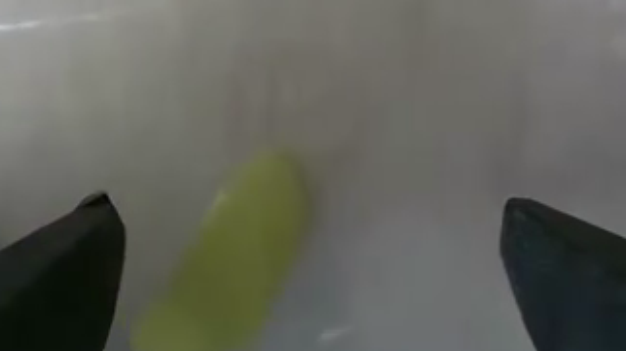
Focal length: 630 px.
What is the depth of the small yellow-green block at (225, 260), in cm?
14.2
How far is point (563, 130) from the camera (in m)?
0.120
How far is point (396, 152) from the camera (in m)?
0.130
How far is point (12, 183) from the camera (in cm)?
15.7
